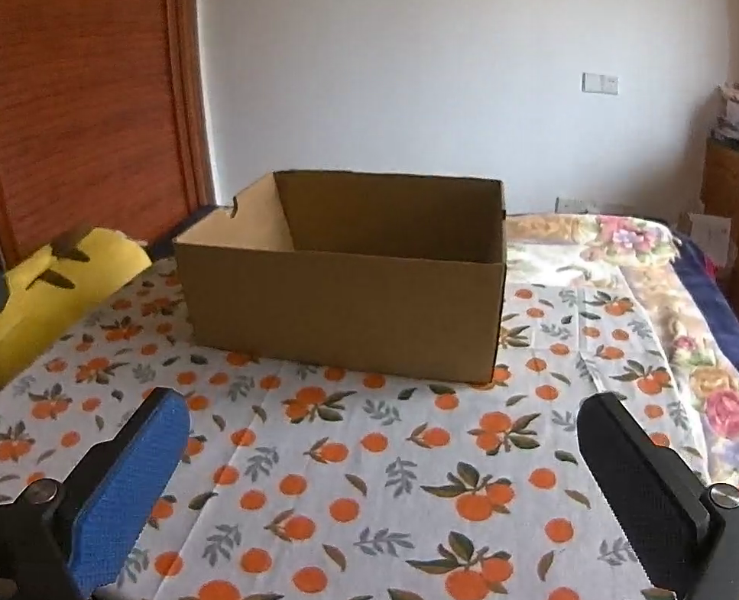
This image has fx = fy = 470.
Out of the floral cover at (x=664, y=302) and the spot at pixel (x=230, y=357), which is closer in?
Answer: the spot at pixel (x=230, y=357)
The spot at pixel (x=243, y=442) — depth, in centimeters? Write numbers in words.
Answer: thirty-seven centimetres
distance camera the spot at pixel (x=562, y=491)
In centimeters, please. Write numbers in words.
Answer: thirty-one centimetres
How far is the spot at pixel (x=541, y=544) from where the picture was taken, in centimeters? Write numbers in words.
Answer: twenty-seven centimetres
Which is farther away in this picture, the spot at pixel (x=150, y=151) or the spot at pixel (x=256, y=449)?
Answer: the spot at pixel (x=150, y=151)
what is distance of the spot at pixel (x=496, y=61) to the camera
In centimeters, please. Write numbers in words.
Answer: one hundred eighty-three centimetres
